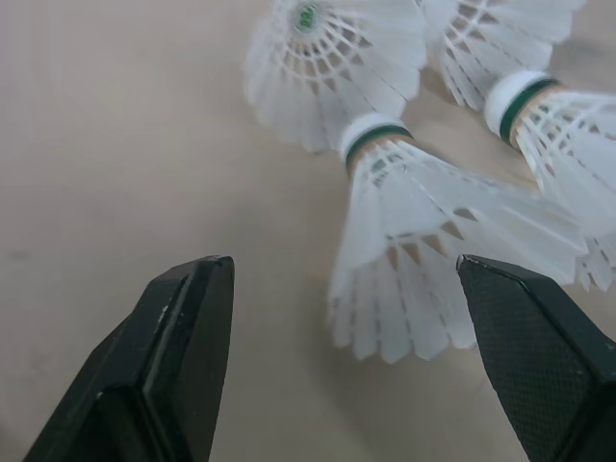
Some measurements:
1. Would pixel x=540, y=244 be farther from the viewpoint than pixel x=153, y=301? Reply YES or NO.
YES
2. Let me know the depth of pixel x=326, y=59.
Approximately 0.153 meters
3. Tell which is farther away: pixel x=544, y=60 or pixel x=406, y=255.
Pixel x=544, y=60
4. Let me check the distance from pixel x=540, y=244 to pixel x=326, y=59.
Approximately 0.105 meters
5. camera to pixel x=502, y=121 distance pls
Approximately 0.148 meters
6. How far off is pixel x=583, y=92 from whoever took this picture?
Approximately 0.132 meters
